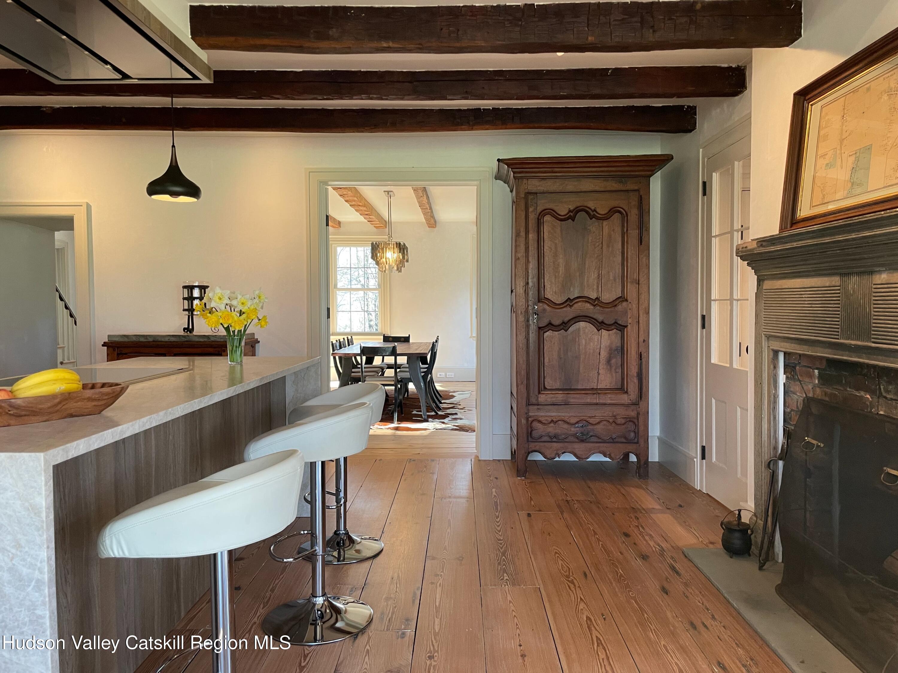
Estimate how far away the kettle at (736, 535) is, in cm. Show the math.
Edges: (738, 508), (738, 555)
True span ≈ 21.9 cm
Span in the image = 555 − 508 = 47 px
Focal length ≈ 670 px
Depth = focal length × true span / span in the image = 670 × 21.9 / 47 = 312.2 cm
